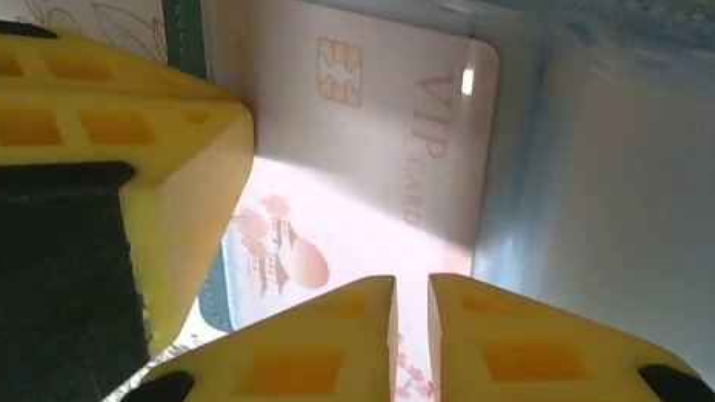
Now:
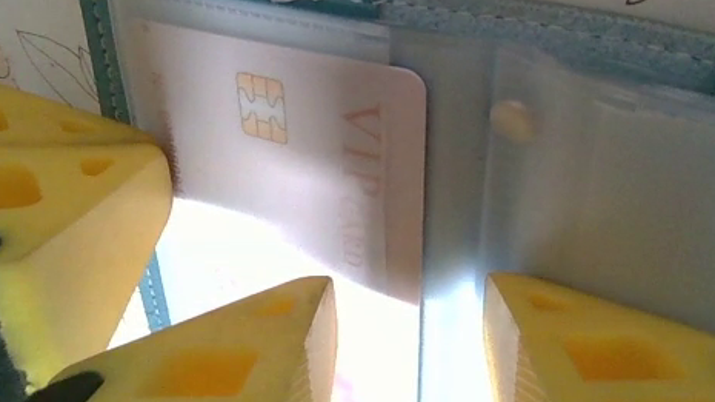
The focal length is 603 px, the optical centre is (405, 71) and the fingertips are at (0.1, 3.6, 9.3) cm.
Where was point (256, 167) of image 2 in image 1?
[329, 127]
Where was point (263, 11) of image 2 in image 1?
out of view
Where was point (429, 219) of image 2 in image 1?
[488, 181]
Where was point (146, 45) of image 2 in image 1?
[232, 10]
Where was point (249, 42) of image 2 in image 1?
[332, 10]
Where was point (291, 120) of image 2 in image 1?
[366, 85]
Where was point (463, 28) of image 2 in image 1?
out of view
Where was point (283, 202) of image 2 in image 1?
[352, 161]
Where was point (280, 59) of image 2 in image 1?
[360, 27]
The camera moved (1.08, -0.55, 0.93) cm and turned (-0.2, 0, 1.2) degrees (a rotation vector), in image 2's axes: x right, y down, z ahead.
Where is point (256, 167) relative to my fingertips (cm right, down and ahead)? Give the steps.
Match in image 1: (329, 127)
Lens distortion: small
With the camera's turn undone = (329, 127) rotated by (0.2, 0, -1.2) degrees = (330, 126)
Shift in x = 330 - 256 = 74 px
Pixels from centre = 330 - 405 = -75 px
Depth = (focal length * move right - pixels from centre * move ahead) / shift = (603 * 1.08 - (-75) * 0.93) / 74 = (651.24 - (-69.75)) / 74 = 720.99 / 74 = 9.7 cm
Right of the camera = (x - centre x) * depth / focal length = (256 - 405) * 9.7 / 603 = -2.4 cm
Down from the camera = (y - centre y) * depth / focal length = (167 - 71) * 9.7 / 603 = 1.5 cm
From the fingertips = (right, down, depth) - fingertips = (-2.4, 1.5, 9.7) - (0.1, 3.6, 9.3) = (-2.5, -2.1, 0.4) cm
Between the fingers? maybe
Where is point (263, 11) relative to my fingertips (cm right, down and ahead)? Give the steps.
Match in image 1: out of view, so can't triangulate
Estimated depth ≈ 8.8 cm
Right of the camera = (x - centre x) * depth / focal length = (263 - 405) * 8.8 / 603 = -2.1 cm
Down from the camera = (y - centre y) * depth / focal length = (11 - 71) * 8.8 / 603 = -0.9 cm
From the fingertips = (right, down, depth) - fingertips = (-2.1, -0.9, 8.8) - (0.1, 3.6, 9.3) = (-2.2, -4.5, -0.5) cm
Between the fingers? no
